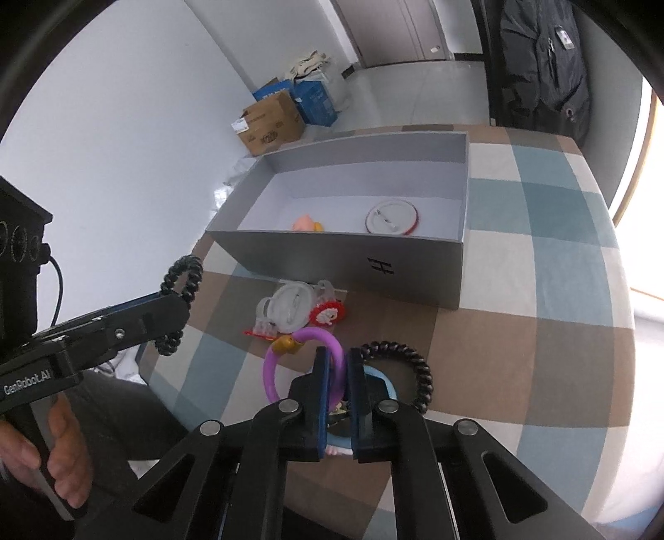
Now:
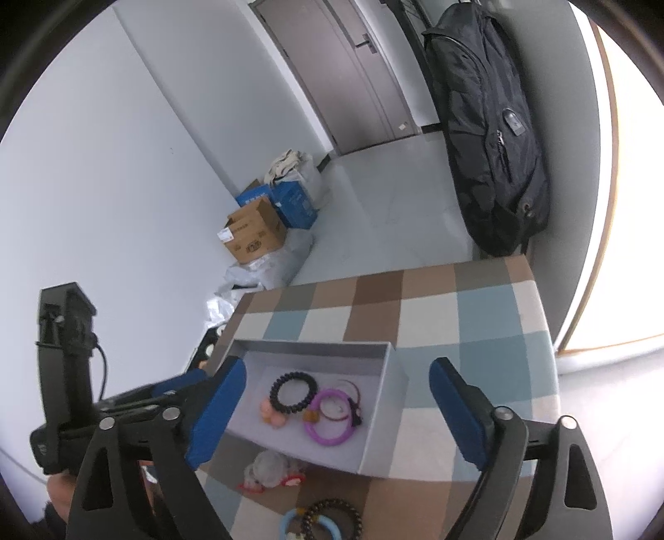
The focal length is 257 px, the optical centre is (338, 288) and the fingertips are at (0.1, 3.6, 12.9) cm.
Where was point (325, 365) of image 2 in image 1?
[378, 182]
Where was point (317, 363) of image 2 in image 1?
[367, 180]
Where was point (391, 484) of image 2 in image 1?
[465, 316]
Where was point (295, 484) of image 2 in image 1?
[328, 321]
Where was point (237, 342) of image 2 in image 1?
[266, 158]
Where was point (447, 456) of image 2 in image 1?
[527, 282]
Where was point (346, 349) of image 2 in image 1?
[415, 141]
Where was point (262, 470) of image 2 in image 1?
[280, 308]
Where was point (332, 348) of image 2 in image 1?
[396, 141]
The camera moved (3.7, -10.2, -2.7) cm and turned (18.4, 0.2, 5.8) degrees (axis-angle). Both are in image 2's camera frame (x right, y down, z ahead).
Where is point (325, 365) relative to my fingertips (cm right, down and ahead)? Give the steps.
In image 1: (378, 182)
Lens distortion: too large to triangulate
Depth by eye ≈ 24.5 cm
Right of the camera ≈ -1.3 cm
Down from the camera ≈ 7.6 cm
From the fingertips = (right, down, depth) − fingertips = (-1.3, 7.6, 24.5) − (0.1, 3.6, 12.9) = (-1.4, 4.0, 11.6) cm
Between the fingers? no
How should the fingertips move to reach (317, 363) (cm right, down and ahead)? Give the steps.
In image 1: (367, 180)
Lens distortion: too large to triangulate
Depth by eye ≈ 24.6 cm
Right of the camera ≈ -2.1 cm
Down from the camera ≈ 7.4 cm
From the fingertips = (right, down, depth) − fingertips = (-2.1, 7.4, 24.6) − (0.1, 3.6, 12.9) = (-2.2, 3.8, 11.7) cm
Between the fingers? no
